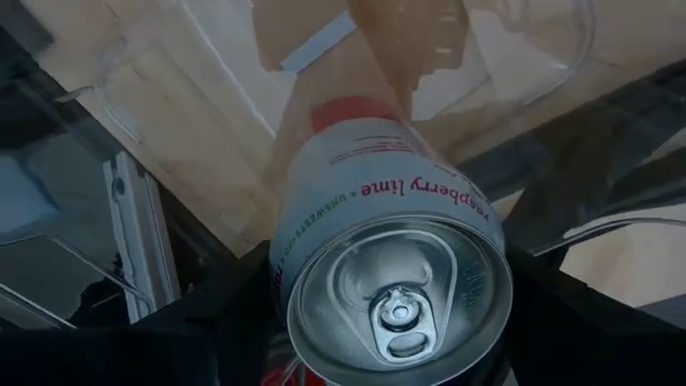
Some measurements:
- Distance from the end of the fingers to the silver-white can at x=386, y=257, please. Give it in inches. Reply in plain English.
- Close to 1.1 inches.
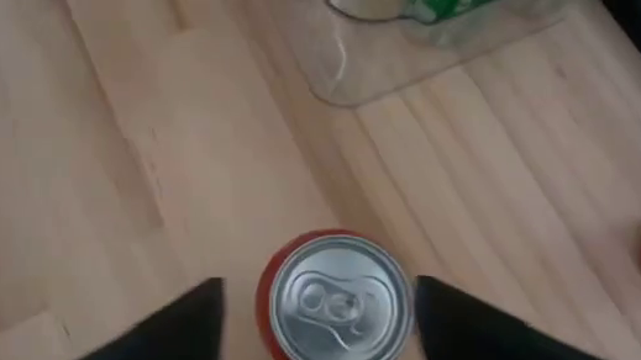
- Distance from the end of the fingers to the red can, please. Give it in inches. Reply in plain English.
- Close to 1.7 inches.
